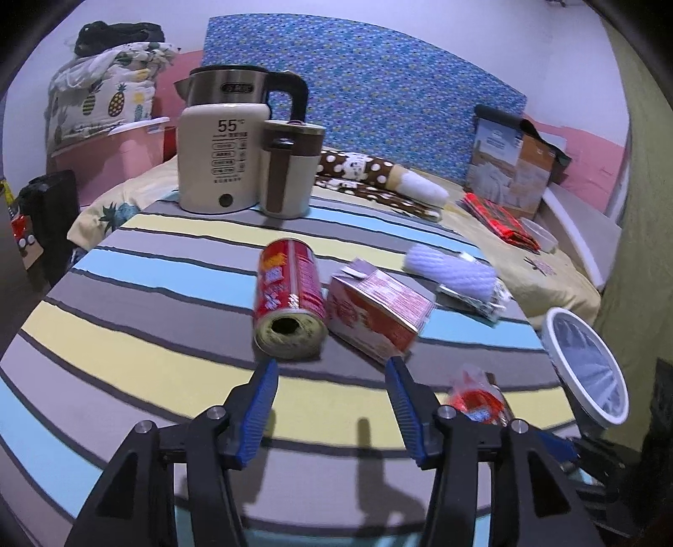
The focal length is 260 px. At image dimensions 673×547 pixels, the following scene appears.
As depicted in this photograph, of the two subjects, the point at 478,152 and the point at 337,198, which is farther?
the point at 478,152

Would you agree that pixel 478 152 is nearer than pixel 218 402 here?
No

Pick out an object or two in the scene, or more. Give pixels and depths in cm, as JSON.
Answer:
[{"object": "striped tabletop", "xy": [126, 345], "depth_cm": 14.7}, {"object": "small carton", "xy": [378, 313], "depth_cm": 16.8}]

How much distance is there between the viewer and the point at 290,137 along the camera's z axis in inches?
10.76

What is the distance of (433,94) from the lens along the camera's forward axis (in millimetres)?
1041

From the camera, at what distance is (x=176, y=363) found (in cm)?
15.2

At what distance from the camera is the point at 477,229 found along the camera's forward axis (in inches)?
30.92

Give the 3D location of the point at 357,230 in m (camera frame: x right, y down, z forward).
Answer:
(0.035, -0.093, 0.367)

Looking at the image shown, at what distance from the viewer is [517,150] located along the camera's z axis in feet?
2.82

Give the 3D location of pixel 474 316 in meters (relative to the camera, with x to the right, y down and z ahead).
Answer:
(0.161, 0.024, 0.265)

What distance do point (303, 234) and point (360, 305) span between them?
0.607 ft

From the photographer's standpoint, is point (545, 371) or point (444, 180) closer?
point (545, 371)

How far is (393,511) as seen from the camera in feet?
0.35

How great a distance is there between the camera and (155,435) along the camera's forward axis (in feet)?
0.20

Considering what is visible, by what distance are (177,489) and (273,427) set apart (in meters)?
0.07

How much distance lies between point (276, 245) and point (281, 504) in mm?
182

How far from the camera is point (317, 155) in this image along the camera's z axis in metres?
0.31

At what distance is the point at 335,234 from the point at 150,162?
100.9cm
